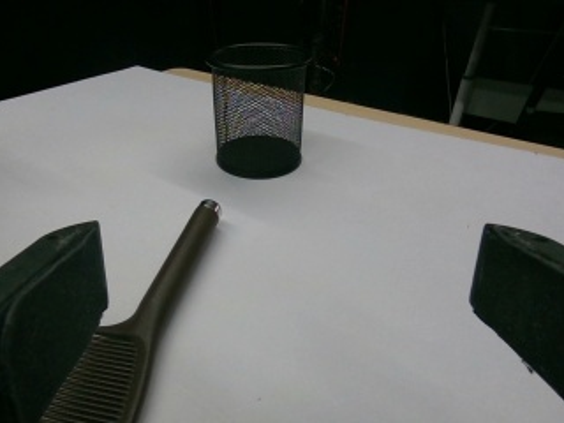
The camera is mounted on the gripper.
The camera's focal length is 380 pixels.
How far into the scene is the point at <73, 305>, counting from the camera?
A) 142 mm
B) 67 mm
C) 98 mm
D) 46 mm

B

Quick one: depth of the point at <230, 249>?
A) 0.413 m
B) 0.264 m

B

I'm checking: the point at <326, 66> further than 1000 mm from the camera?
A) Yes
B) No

A

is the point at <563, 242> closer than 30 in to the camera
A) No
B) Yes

B

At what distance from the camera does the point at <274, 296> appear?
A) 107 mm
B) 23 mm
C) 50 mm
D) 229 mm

D

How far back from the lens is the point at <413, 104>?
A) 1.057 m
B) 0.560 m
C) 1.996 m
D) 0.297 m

C

